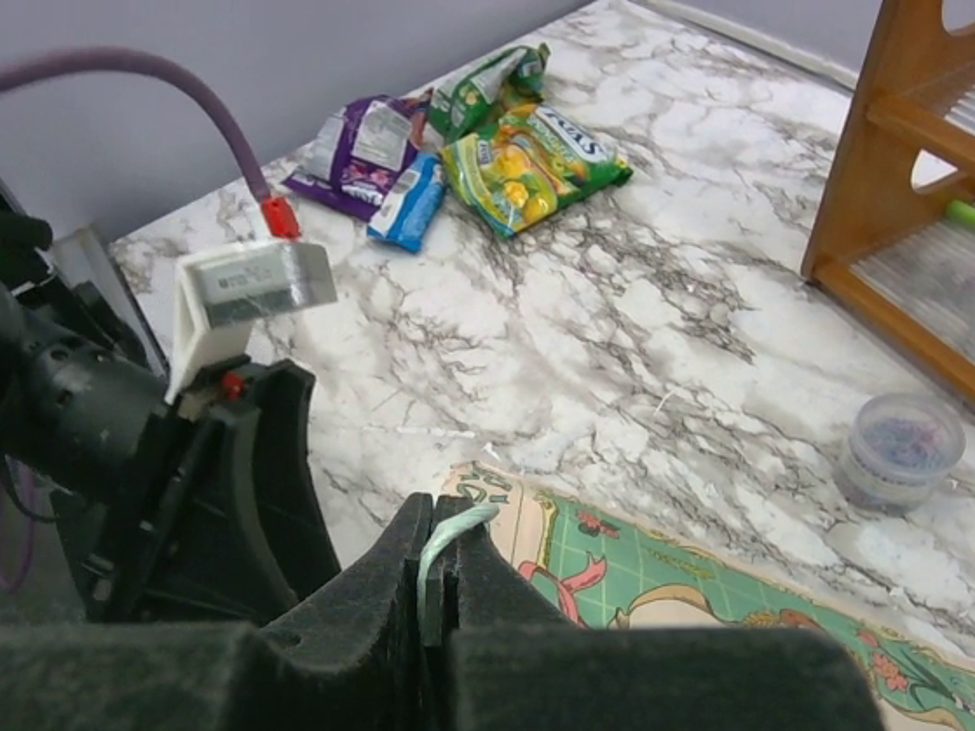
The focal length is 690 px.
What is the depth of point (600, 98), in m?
0.75
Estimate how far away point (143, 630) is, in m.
0.04
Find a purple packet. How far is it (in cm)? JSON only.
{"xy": [367, 143], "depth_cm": 68.2}
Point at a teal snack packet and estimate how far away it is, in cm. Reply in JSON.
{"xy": [471, 100], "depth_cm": 68.8}
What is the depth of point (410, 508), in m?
0.13
